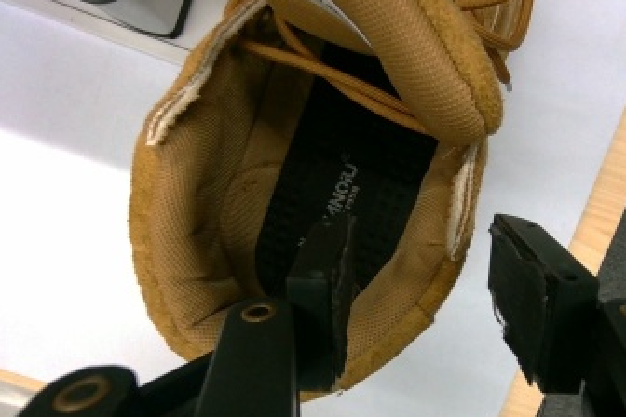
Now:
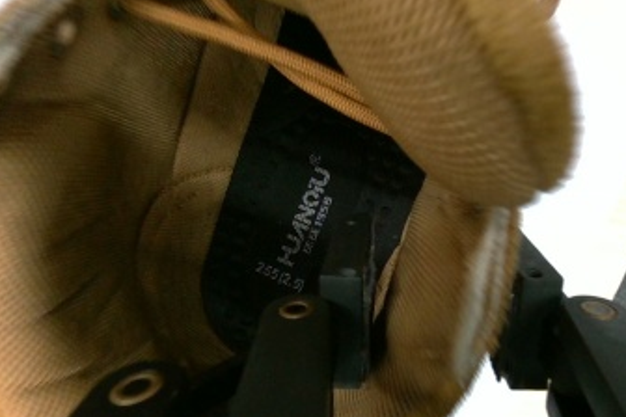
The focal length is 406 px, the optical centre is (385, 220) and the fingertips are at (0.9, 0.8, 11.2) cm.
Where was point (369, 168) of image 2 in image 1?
[388, 164]
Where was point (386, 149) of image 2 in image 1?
[401, 150]
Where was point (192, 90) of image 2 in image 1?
[261, 103]
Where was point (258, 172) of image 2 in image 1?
[301, 167]
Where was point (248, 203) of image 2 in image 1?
[293, 192]
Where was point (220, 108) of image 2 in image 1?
[277, 118]
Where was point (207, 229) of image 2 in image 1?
[262, 211]
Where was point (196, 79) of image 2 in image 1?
[264, 95]
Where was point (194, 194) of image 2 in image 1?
[256, 182]
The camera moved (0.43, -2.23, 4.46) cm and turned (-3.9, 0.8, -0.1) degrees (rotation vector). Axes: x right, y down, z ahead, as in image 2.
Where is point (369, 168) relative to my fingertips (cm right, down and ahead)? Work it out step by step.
Match in image 1: (388, 164)
Lens distortion: small
Without the rotation = (388, 164) rotated by (3.9, -0.8, 0.1) degrees = (382, 136)
Parallax in y = 136 − 168 = -32 px
Pixels from centre = 136 − 220 = -84 px
Depth = (focal length × move down − pixels from centre × move ahead) ÷ parallax = (406 × (-2.23) − (-84) × 4.46) ÷ (-32) = (-905.38 − (-374.64)) ÷ (-32) = -530.74 ÷ (-32) = 16.6 cm
Right of the camera = (x − centre x) × depth ÷ focal length = (369 − 385) × 16.6 ÷ 406 = -0.7 cm
Down from the camera = (y − centre y) × depth ÷ focal length = (168 − 220) × 16.6 ÷ 406 = -2.1 cm
Offset = (right, down, depth) − fingertips = (-0.7, -2.1, 16.6) − (0.9, 0.8, 11.2) = (-1.6, -2.9, 5.4) cm
Between the fingers? no
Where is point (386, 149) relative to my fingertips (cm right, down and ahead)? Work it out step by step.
Match in image 1: (401, 150)
Lens distortion: small
Without the rotation = (401, 150) rotated by (3.9, -0.8, 0.1) degrees = (396, 121)
Parallax in y = 121 − 149 = -28 px
Pixels from centre = 121 − 220 = -99 px
Depth = (focal length × move down − pixels from centre × move ahead) ÷ parallax = (406 × (-2.23) − (-99) × 4.46) ÷ (-28) = (-905.38 − (-441.54)) ÷ (-28) = -463.84 ÷ (-28) = 16.6 cm
Right of the camera = (x − centre x) × depth ÷ focal length = (386 − 385) × 16.6 ÷ 406 = 0.0 cm
Down from the camera = (y − centre y) × depth ÷ focal length = (149 − 220) × 16.6 ÷ 406 = -2.9 cm
Offset = (right, down, depth) − fingertips = (0.0, -2.9, 16.6) − (0.9, 0.8, 11.2) = (-0.9, -3.7, 5.4) cm
Between the fingers? no
